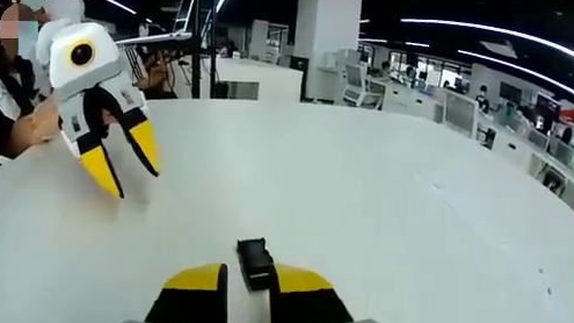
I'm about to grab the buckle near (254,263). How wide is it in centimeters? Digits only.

2.1

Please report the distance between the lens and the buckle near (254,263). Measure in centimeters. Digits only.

14.3

